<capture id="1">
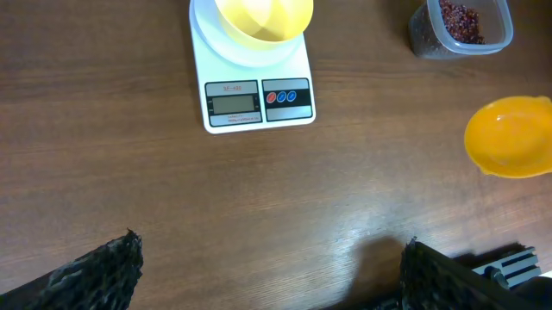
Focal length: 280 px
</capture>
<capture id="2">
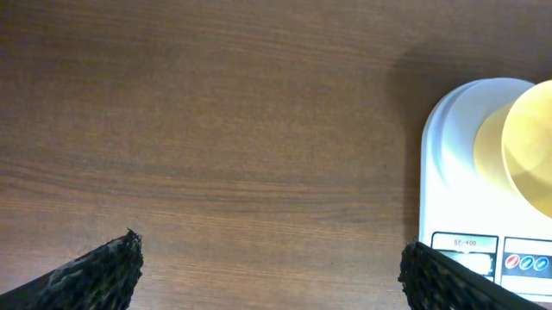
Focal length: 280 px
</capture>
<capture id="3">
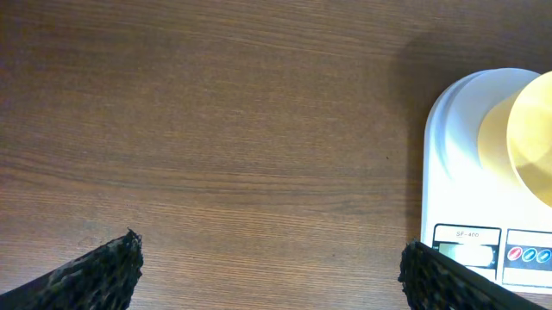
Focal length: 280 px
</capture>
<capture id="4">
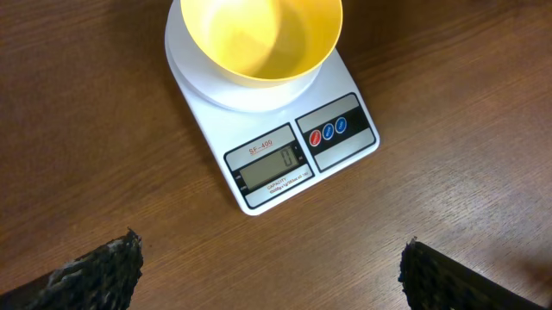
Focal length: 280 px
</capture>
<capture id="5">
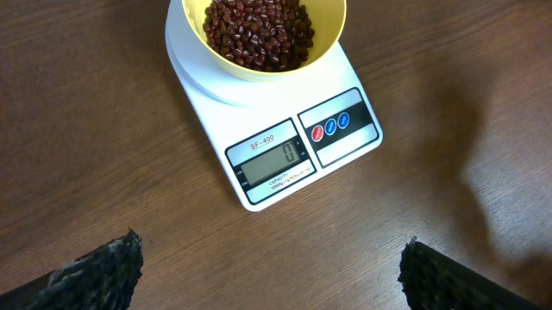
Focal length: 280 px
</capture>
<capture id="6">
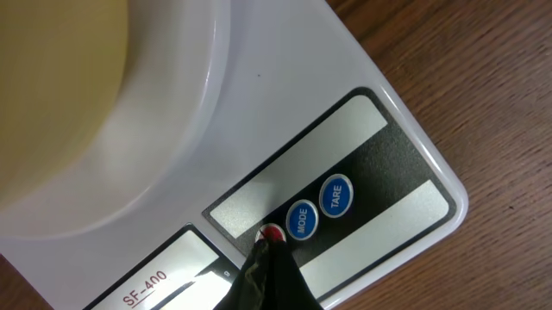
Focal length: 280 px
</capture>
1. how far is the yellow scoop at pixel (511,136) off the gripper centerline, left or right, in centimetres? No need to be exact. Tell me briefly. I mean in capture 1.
It's 19 centimetres right.
